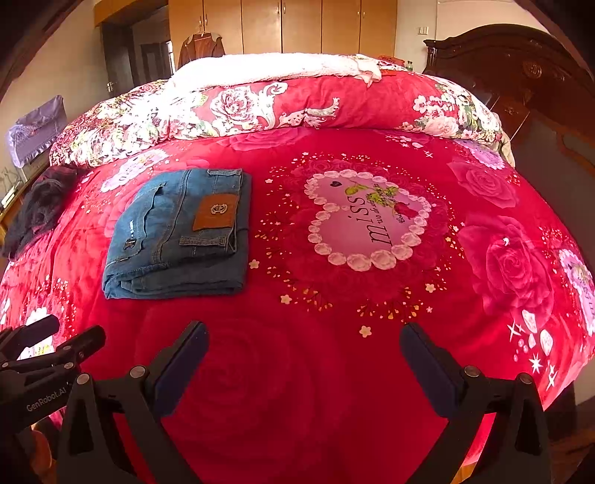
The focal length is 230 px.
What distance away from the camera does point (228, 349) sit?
19.9 cm

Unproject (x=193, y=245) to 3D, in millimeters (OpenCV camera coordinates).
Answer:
(-121, -12, 232)

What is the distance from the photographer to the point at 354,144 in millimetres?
496

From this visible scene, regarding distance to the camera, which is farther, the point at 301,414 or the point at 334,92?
the point at 334,92

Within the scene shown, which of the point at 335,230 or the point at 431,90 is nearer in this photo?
the point at 335,230

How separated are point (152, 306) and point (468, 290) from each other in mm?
388

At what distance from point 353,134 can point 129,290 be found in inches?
23.67

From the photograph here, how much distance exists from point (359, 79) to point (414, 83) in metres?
0.17

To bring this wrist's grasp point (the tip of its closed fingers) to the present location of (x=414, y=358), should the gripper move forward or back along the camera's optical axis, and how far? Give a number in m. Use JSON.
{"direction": "back", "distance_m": 0.043}

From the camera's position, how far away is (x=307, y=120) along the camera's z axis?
0.54 m

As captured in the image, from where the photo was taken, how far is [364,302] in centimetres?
23.2

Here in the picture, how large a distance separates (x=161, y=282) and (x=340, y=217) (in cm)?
24.8

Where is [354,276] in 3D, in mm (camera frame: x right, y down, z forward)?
(57, 22, 254)

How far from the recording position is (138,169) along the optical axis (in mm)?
466

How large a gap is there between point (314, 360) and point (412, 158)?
1.620 feet

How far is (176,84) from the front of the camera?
44.1 cm

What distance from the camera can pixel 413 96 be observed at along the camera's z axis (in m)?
0.47

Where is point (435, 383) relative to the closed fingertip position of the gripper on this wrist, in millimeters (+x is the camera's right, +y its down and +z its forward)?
(49, 12, -62)

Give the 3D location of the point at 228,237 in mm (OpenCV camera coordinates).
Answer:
(-84, -21, 246)

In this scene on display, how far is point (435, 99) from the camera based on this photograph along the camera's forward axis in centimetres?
46.1

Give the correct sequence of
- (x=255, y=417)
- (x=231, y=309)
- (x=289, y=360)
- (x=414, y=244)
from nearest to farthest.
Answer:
(x=255, y=417) → (x=289, y=360) → (x=231, y=309) → (x=414, y=244)

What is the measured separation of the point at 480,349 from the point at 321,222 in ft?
0.86

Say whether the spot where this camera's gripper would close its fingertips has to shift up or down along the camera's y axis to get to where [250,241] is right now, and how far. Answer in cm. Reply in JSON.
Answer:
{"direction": "up", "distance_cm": 5.7}

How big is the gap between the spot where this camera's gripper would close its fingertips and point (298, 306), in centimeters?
10.4

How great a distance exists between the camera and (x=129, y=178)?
1.427ft

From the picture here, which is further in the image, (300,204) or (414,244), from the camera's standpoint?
(300,204)

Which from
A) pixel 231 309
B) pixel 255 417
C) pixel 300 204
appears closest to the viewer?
pixel 255 417
